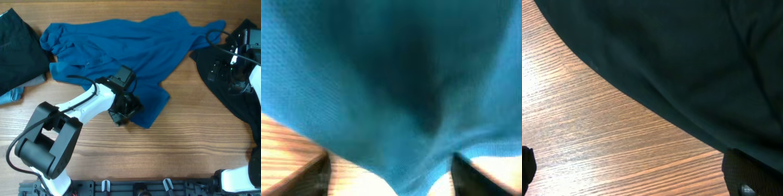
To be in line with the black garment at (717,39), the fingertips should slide 3 inches to the right.
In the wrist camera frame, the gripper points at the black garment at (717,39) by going up.
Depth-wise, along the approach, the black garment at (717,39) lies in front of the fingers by 5 inches.
